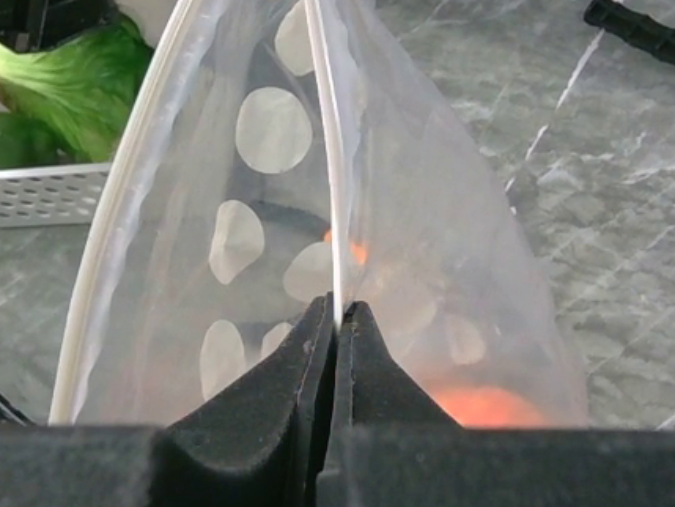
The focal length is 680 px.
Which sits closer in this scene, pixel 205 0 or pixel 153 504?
pixel 153 504

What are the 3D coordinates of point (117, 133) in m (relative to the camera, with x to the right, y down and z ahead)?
(-0.140, -0.077, 0.438)

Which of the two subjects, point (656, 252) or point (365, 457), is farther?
point (656, 252)

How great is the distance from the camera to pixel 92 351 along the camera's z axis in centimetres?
16.3

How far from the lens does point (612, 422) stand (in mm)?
339

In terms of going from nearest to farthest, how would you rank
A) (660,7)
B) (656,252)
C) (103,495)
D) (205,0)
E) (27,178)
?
(103,495) → (205,0) → (656,252) → (27,178) → (660,7)

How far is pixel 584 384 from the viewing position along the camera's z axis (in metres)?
0.344

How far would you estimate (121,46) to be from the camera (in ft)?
1.361

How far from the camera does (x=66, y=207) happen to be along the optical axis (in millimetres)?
440

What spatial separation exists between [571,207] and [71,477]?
0.386 metres

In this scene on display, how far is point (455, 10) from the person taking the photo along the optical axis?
463 millimetres

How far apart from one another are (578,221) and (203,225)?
0.880 feet

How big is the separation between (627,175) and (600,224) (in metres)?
0.035

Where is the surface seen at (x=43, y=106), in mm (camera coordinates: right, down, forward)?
(-192, -97, 451)

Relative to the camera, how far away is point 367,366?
0.103 metres

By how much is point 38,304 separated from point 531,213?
319mm

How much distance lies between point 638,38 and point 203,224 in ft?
1.132

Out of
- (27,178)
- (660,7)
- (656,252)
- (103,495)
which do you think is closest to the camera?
(103,495)

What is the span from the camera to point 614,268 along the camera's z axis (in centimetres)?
36.8

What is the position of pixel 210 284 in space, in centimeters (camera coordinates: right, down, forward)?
(-3.3, 0.8, 17.9)

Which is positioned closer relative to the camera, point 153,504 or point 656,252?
point 153,504

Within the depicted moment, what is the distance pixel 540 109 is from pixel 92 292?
32.8cm

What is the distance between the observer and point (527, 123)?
41.5 centimetres
